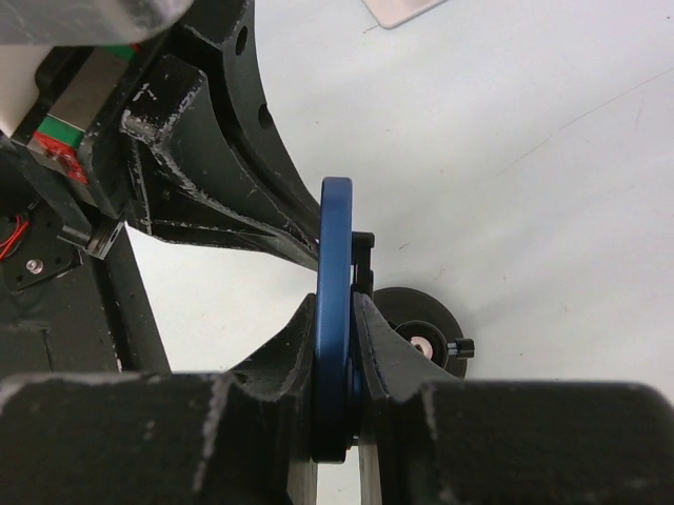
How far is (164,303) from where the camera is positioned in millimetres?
380

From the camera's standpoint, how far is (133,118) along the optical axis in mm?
93

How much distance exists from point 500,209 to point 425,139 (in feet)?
0.320

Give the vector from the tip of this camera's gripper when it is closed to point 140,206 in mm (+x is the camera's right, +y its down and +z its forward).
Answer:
(-73, -35, 2)

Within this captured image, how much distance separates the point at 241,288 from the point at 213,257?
0.139 ft

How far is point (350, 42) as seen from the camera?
43.1 cm

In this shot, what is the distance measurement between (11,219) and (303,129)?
30.1 centimetres

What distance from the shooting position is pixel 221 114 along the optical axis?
0.421ft

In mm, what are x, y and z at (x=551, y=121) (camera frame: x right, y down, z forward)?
(200, -128, 389)

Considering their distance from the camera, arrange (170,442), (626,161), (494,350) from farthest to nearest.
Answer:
(626,161) > (494,350) > (170,442)

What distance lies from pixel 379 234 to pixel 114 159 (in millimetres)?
286

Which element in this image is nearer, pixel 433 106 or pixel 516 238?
pixel 516 238

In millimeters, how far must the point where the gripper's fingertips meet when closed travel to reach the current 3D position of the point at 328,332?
54

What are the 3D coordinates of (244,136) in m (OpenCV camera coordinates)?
(-0.032, -0.040, 0.137)

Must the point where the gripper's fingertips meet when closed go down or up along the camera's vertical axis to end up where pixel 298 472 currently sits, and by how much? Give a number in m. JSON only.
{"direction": "down", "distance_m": 0.020}

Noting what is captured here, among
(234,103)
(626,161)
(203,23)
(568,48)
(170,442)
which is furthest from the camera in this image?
(568,48)

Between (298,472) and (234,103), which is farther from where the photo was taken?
(234,103)

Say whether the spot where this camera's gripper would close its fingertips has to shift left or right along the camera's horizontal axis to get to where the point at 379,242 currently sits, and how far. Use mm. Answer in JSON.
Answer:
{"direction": "right", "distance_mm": 36}

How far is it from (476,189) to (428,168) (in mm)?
49

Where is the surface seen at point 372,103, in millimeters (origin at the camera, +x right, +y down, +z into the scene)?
(31, -152, 411)

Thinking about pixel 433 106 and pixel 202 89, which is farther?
pixel 433 106

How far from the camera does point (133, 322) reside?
0.385 meters

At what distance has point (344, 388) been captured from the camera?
93mm

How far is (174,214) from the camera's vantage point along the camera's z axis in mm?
166

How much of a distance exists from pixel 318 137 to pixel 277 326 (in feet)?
0.616

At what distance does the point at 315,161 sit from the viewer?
1.315 ft

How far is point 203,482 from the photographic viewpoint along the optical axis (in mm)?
33
